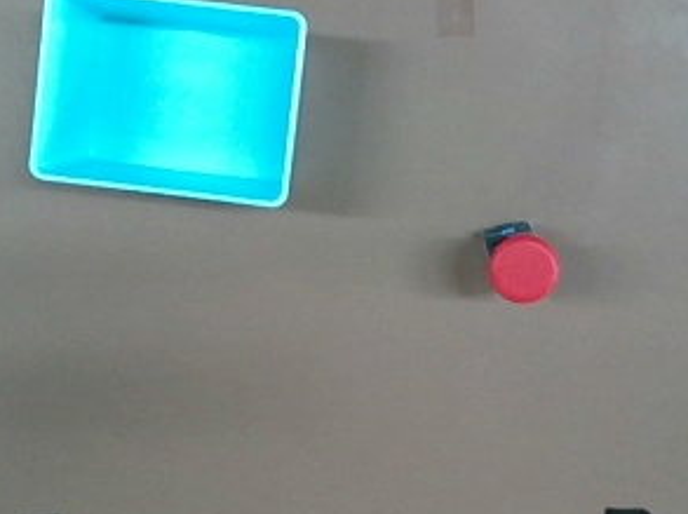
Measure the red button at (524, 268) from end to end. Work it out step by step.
Actual span ≈ 3.8 cm
Edges: (500, 293), (548, 245)
Span in pixels = √((548 − 500)² + (293 − 245)²) = 68 px
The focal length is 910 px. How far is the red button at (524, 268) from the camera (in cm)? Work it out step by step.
Distance from the camera = focal length × actual span / span in pixels = 910 × 3.8 / 68 = 50.9 cm
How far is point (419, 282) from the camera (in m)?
0.583
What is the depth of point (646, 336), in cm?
58.6
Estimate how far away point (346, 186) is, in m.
0.579
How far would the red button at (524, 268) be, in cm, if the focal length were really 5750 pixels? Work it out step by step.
Distance from the camera = focal length × actual span / span in pixels = 5750 × 3.8 / 68 = 321.3 cm
